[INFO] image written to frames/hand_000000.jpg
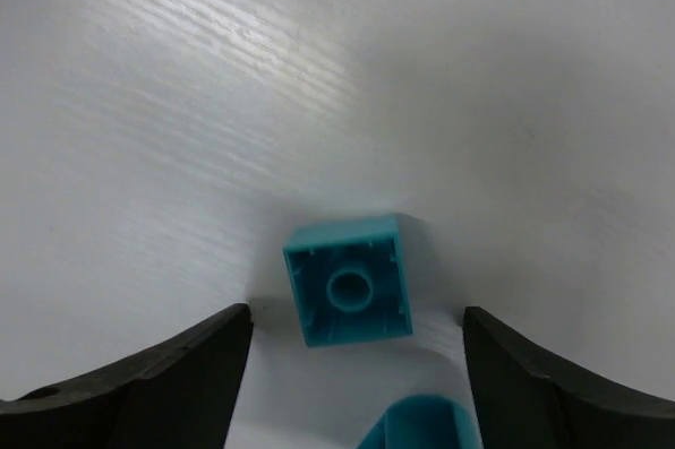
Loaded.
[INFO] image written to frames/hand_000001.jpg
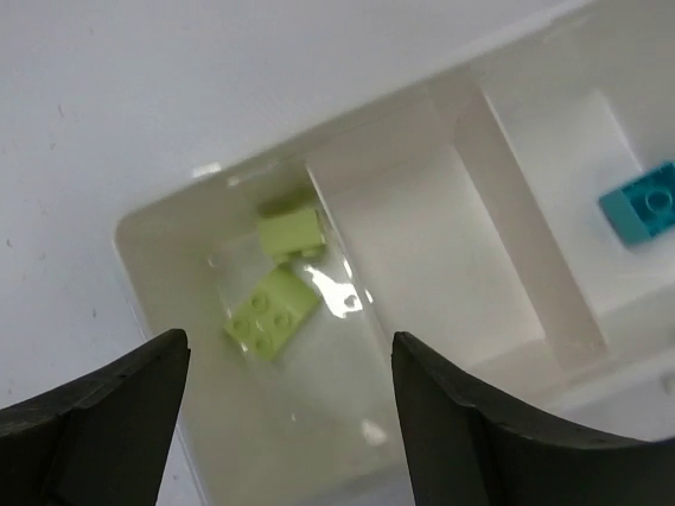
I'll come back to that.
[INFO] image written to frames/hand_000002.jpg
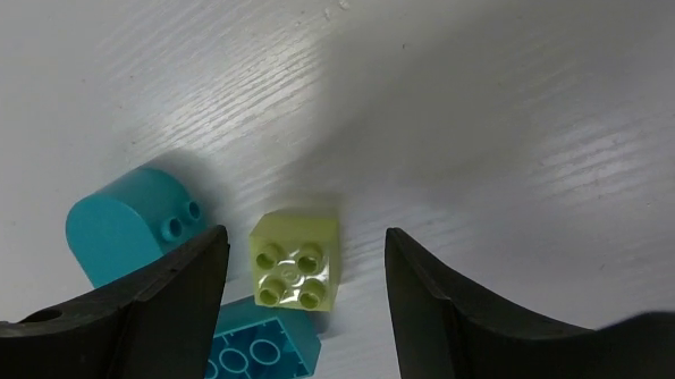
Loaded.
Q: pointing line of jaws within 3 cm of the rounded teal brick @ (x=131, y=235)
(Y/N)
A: N
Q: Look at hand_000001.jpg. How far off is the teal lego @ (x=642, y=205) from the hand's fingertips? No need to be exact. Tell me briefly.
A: 21 cm in a straight line.
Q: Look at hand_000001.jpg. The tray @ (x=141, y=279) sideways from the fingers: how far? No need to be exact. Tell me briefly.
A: Looks like 6 cm left.
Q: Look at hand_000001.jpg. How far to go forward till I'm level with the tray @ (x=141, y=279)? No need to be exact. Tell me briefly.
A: 5 cm forward.
